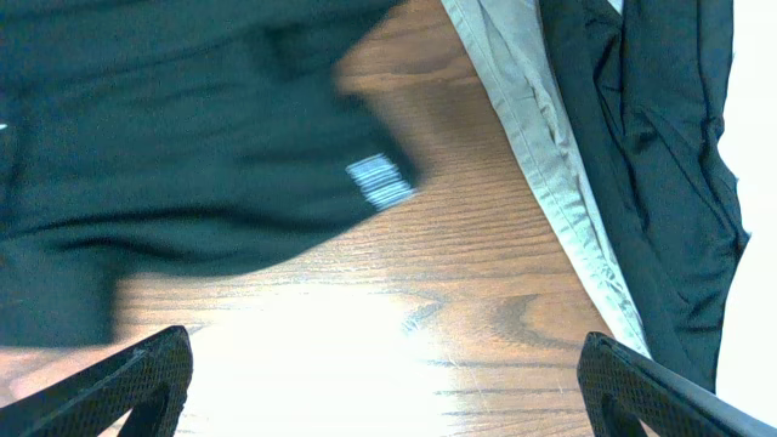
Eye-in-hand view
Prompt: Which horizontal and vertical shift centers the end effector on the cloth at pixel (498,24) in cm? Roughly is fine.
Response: 9 to the right / 8 up

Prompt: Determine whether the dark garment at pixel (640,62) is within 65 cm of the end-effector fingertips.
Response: yep

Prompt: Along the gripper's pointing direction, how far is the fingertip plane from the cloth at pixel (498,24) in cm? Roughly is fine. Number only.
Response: 29

